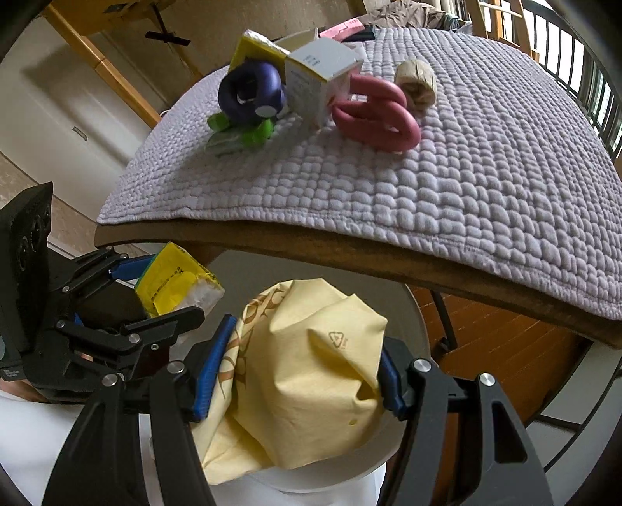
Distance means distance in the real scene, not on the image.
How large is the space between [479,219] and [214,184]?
19.9 centimetres

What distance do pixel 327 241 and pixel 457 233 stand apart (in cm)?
7.7

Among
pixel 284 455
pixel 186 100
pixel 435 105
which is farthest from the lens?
pixel 186 100

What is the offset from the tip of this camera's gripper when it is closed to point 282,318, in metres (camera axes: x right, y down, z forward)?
(-0.007, -0.017, -0.044)

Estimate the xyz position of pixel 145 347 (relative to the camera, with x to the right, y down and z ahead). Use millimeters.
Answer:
(-84, 45, 105)

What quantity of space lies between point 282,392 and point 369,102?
174 mm

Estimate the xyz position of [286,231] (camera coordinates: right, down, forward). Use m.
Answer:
(-0.009, -0.021, 0.158)

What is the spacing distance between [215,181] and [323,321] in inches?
6.50

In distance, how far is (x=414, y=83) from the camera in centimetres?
13.1

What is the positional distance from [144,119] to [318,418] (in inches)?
52.70

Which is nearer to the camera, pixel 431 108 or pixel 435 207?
pixel 435 207

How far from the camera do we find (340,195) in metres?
0.15

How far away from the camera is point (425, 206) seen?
0.12 metres

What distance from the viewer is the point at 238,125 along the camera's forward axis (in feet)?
0.62

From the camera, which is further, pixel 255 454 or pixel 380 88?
pixel 380 88

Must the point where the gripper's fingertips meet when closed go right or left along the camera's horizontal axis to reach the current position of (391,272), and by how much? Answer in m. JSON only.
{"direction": "right", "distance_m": 0.048}

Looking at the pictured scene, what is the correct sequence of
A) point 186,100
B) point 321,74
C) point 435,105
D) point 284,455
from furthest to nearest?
point 186,100
point 435,105
point 321,74
point 284,455

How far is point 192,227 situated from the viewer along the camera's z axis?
0.643 feet

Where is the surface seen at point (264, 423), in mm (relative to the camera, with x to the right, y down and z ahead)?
(-13, 59, 75)

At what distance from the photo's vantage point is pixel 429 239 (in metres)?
0.12

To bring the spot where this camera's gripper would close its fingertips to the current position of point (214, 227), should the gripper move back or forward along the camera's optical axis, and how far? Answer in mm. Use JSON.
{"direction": "forward", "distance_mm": 56}

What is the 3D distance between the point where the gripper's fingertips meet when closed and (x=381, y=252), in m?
0.06

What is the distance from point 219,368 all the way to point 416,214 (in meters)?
0.13

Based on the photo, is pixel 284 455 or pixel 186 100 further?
pixel 186 100

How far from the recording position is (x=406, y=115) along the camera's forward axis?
12.2 cm

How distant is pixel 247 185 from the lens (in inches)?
6.89

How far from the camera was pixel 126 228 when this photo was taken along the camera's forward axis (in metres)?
0.26
